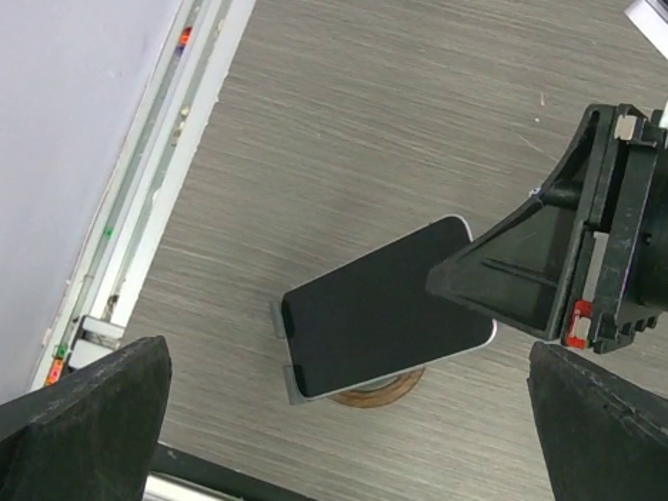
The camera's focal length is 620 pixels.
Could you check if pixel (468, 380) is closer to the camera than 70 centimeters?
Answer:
Yes
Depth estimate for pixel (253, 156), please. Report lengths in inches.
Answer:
19 inches
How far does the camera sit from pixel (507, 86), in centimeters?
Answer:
48 centimeters
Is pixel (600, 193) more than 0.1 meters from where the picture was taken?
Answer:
Yes
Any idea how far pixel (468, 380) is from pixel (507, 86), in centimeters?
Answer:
23 centimeters
